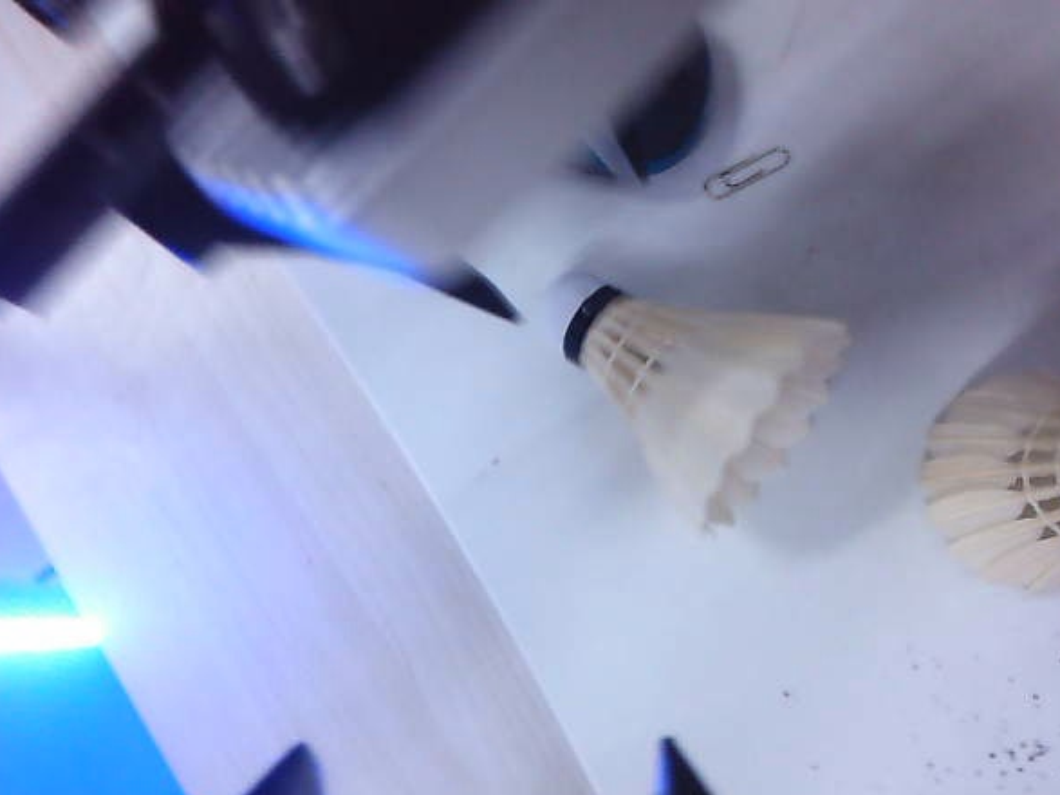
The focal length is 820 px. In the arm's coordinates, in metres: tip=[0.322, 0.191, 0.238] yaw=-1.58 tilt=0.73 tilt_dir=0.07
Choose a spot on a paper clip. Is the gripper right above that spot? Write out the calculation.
Paper clip: pixel (748, 172)
Spot straight below the gripper: (582, 643)
Gap right in the picture ≈ 0.051 m
Gap up in the picture ≈ 0.150 m
Picture right, in the arm's axes = (cos(yaw), sin(yaw)) = (cos(-1.58), sin(-1.58)) = (-0.009, -1.000)
Picture up, in the arm's axes = (-sin(yaw), cos(yaw)) = (1.000, -0.009)
Move = gap right · picture right + gap up · picture up = 0.051 · (-0.009, -1.000) + 0.150 · (1.000, -0.009) = (0.150, -0.052) m
New position = tip + move = (0.322, 0.191) + (0.150, -0.052) = (0.472, 0.139) m
Distance to move = √(0.150² + (-0.052)²) = 0.159 m
Lined up (within 0.02 m)? 0.159 ≥ 0.02, so no
